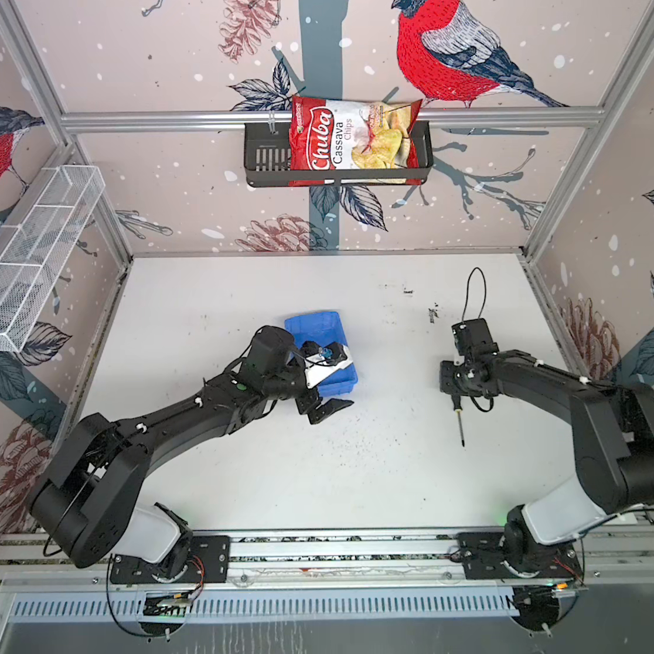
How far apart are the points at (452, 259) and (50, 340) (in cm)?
106.4
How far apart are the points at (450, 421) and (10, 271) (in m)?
0.909
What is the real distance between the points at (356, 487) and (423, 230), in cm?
72.0
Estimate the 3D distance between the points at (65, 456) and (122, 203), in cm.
83.4
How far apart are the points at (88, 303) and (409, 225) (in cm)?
90.5
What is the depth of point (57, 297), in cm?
97.0
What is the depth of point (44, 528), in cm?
43.9
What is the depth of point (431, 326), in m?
1.079
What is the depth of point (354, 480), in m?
0.837
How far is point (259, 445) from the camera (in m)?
0.892
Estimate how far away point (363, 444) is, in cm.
88.4
